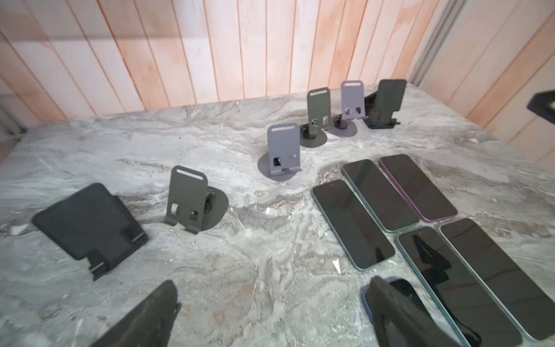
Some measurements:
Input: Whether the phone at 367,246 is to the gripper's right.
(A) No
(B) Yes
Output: B
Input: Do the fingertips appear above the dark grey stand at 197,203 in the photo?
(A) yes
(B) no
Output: B
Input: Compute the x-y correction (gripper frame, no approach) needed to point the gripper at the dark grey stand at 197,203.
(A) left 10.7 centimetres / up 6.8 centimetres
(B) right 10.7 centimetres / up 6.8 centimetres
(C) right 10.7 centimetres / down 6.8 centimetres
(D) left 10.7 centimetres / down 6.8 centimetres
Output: D
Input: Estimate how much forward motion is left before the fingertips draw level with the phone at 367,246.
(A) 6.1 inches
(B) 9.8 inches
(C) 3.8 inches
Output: A
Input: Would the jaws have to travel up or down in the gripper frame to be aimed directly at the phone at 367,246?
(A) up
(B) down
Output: B
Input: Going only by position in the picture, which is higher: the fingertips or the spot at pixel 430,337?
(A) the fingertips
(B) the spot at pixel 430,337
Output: A
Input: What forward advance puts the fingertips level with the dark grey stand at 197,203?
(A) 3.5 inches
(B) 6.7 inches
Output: B
